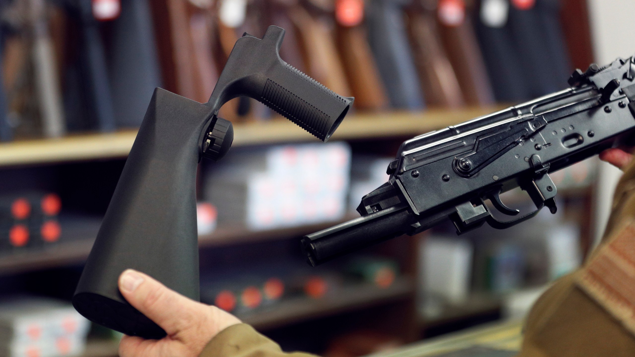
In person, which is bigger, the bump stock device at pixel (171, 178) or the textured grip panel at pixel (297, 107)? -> the bump stock device
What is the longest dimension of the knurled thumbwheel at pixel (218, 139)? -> 3.4 centimeters
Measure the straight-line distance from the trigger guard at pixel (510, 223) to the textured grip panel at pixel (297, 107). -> 22.6 centimeters
